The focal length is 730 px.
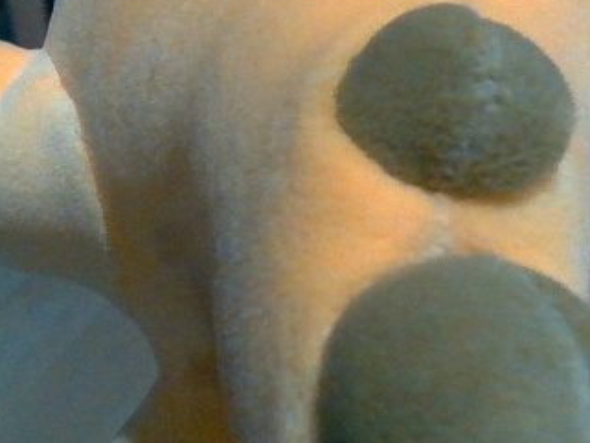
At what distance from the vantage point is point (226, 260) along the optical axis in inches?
2.77

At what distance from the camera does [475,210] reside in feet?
0.20

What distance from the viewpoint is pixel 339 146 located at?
0.06 m

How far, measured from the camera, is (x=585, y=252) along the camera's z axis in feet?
0.23

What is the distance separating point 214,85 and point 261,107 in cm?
1.3

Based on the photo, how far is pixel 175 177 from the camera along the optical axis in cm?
8.9

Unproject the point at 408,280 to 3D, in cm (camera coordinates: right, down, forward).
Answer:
(0.9, 0.5, 6.0)

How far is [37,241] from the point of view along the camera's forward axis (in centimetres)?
11.5

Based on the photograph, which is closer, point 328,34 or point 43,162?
point 328,34

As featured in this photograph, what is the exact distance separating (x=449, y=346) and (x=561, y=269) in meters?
0.02

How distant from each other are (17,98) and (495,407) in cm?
8.6

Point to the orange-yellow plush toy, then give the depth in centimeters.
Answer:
[304,103], 6.5 centimeters

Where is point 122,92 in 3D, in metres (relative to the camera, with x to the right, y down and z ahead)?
(-0.024, -0.018, 0.101)

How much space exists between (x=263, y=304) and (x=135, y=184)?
44 millimetres

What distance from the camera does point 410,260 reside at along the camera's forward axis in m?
0.06

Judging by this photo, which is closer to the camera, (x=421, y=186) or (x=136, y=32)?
(x=421, y=186)

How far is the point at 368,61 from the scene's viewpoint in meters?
0.06
